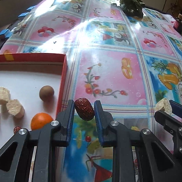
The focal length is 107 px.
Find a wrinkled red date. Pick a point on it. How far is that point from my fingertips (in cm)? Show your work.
Where the fingertips would meet: at (83, 106), depth ≈ 13.1 cm
Wrinkled red date: at (84, 109), depth ≈ 11.2 cm
Forward = object depth − fingertip depth = 11.2 − 13.1 = -1.9 cm
Right of the fingertips ≈ 0.1 cm
Down from the fingertips ≈ -0.2 cm
Distance = √(forward² + right² + down²) = √((-1.9)² + 0.1² + (-0.2)²) = 1.9 cm
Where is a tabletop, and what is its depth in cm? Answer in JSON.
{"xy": [111, 72], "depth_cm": 19.8}
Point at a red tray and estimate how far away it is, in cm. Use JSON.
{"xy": [64, 72], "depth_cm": 17.4}
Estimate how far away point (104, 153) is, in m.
0.123
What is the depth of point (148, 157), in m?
0.043
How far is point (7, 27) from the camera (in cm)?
92.6
